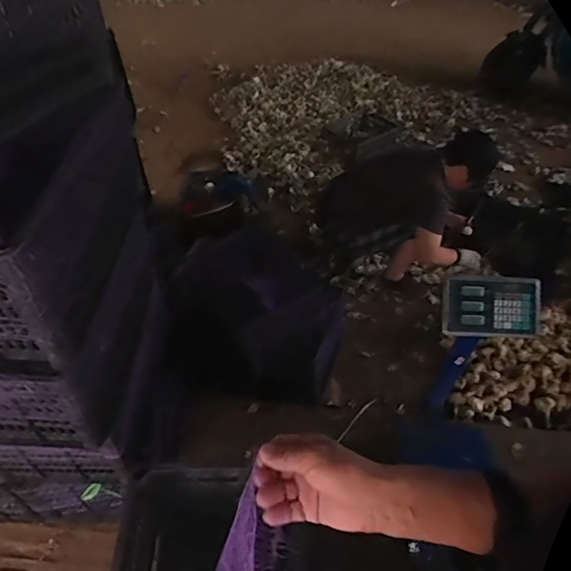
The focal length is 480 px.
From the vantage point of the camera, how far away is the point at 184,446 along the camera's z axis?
152.7cm

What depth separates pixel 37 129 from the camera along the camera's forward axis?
30.95 inches

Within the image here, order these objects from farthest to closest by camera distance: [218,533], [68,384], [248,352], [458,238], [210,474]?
[458,238] → [248,352] → [218,533] → [210,474] → [68,384]

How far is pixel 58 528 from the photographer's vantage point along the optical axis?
137.5cm

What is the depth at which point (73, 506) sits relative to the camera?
113.1 cm

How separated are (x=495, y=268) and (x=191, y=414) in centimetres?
162.2

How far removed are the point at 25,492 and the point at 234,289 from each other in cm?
80.8

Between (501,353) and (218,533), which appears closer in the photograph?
(218,533)

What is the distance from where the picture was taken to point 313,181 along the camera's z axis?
2.843 metres

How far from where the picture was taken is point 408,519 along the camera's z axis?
0.443 m

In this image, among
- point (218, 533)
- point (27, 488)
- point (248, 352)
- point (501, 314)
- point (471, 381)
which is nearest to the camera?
point (218, 533)

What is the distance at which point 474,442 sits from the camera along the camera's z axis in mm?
1646

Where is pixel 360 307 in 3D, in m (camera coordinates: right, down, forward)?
(0.338, 0.097, 2.164)

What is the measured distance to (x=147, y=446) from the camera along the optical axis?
4.476 feet

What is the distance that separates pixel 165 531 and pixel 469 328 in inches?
31.98

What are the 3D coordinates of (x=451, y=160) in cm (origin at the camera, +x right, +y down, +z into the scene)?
(72.9, -54.9, 211.1)

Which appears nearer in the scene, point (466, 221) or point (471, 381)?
point (471, 381)

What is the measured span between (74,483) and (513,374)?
1.612 meters

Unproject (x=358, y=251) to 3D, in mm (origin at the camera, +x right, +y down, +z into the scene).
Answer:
(329, -151, 2168)

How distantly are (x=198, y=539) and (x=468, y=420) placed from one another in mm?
1166

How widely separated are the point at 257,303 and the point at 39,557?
0.956m

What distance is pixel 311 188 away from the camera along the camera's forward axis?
9.198ft
